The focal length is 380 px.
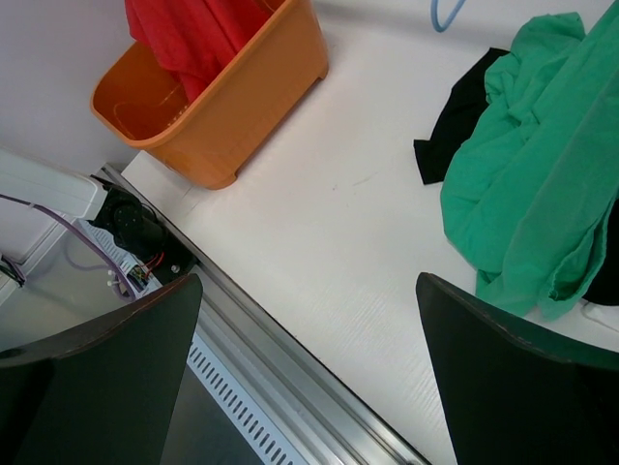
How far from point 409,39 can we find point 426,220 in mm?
349

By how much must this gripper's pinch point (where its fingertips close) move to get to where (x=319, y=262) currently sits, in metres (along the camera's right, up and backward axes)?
(0.014, -0.017, -0.379)

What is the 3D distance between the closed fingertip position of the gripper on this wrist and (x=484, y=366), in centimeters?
7.3

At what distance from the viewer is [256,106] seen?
0.591 m

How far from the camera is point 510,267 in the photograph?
348mm

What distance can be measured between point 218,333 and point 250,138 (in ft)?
1.032

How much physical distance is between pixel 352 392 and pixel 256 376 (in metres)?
0.129

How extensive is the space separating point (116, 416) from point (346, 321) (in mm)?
407

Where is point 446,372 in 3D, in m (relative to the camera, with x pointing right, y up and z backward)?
(0.043, -0.043, -0.119)

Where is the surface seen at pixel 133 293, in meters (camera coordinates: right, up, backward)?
(-0.302, -0.095, -0.641)

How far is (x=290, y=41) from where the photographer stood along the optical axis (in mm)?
569

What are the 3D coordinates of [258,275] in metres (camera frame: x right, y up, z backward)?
(-0.077, -0.056, -0.558)

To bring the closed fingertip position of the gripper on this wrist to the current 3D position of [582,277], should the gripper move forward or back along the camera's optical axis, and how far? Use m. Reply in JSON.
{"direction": "forward", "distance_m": 0.155}

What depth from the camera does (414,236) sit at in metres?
0.491

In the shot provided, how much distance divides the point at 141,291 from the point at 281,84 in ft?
1.358

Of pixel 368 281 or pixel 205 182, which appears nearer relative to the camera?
pixel 368 281

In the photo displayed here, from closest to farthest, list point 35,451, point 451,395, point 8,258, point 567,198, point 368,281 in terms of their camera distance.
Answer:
point 35,451, point 451,395, point 567,198, point 368,281, point 8,258

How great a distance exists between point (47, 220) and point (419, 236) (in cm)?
77.7

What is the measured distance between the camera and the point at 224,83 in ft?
1.724

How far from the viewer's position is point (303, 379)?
46.5 centimetres

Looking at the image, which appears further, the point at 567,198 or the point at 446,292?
the point at 567,198

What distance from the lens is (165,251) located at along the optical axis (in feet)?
2.049

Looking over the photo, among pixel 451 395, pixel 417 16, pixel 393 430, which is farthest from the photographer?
pixel 417 16

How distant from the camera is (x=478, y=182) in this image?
1.504 feet

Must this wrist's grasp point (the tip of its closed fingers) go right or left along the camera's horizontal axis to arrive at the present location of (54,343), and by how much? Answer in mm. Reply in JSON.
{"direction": "left", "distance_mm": 54}

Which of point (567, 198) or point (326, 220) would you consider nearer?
point (567, 198)

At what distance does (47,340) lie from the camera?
81 millimetres
